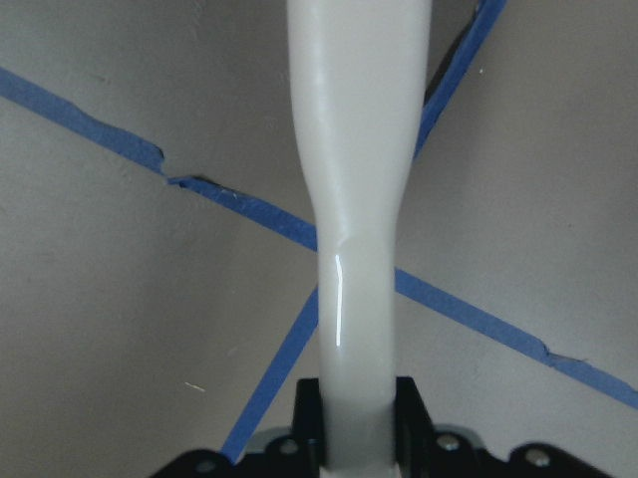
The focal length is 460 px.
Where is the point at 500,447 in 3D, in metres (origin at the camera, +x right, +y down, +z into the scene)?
(0.089, 0.108, 0.233)

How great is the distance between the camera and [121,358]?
210 mm

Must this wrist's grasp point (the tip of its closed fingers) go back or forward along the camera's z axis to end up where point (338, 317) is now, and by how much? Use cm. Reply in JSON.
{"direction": "back", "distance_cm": 2.1}

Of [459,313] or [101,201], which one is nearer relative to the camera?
[101,201]

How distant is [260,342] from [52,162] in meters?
0.11

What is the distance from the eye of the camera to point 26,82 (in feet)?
0.57

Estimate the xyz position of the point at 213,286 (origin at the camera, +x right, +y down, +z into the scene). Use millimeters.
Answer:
(-48, 22, 201)

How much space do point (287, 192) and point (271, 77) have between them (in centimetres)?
4.5

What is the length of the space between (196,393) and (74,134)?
12.6cm

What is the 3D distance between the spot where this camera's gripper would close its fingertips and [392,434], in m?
0.02

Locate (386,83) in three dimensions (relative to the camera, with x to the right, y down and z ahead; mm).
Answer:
(17, -43, 129)

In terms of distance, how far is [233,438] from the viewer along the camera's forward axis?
0.741ft

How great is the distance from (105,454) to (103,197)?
0.13m

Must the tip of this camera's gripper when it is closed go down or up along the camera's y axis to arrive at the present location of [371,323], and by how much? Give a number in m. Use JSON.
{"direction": "up", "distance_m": 0.034}

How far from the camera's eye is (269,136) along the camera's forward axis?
7.17 inches

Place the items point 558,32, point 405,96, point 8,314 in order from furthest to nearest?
point 8,314
point 558,32
point 405,96

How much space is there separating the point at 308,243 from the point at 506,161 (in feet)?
0.29

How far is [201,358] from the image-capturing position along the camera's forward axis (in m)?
0.21

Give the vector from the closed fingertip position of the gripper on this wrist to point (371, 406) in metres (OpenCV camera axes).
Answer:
(0.003, -0.008, -0.020)

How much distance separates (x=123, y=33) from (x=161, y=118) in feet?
0.11

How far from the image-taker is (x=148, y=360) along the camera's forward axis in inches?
8.30

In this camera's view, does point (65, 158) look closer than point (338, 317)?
No

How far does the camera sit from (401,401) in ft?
0.46

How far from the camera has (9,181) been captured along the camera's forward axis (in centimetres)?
18.3

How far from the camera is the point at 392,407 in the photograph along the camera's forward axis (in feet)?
0.47

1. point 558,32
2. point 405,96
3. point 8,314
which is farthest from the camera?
point 8,314
